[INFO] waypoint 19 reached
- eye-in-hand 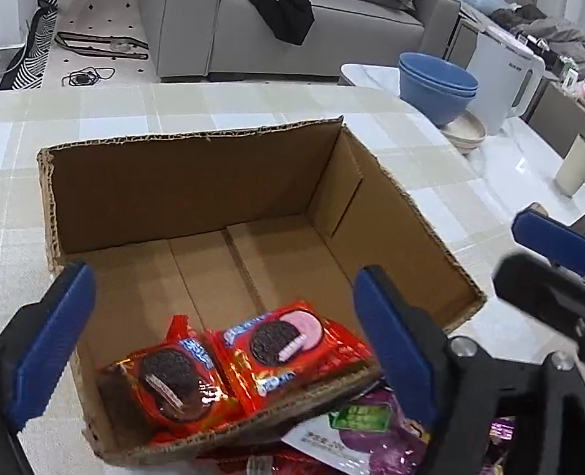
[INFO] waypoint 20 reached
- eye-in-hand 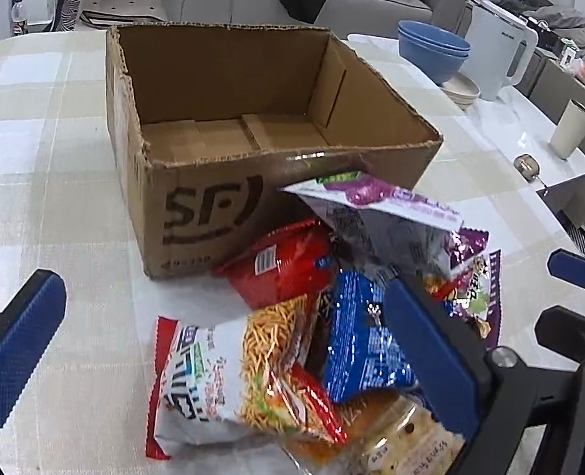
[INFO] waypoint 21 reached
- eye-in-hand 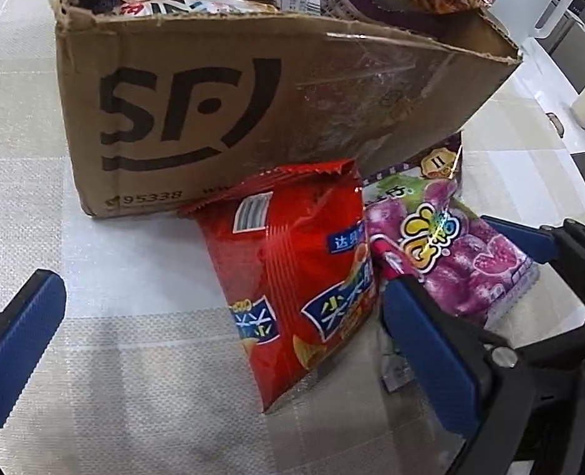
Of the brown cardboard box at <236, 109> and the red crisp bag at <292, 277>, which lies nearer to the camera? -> the brown cardboard box
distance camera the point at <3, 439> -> The depth is 0.115 m.
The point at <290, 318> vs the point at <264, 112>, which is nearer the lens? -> The point at <264, 112> sits closer.
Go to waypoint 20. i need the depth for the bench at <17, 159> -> Estimated at 0.324 m.
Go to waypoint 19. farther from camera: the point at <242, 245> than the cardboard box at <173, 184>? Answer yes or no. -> Yes
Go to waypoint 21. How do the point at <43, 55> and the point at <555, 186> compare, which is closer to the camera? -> Should be the point at <43, 55>.
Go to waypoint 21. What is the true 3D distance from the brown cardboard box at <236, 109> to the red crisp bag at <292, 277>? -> It's about 0.066 m.
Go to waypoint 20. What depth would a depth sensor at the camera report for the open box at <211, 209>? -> 0.248 m from the camera.
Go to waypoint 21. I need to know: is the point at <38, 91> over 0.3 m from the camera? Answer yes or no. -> No
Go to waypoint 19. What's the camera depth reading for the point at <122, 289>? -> 0.287 m.
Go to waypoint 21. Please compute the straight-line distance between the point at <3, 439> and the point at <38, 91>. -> Roughly 0.203 m in a straight line.
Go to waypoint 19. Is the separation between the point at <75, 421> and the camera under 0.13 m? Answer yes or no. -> No
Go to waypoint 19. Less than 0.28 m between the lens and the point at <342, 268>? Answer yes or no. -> No
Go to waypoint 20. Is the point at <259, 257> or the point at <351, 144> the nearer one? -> That would be the point at <259, 257>.
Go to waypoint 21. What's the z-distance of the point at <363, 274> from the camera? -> Approximately 0.154 m.
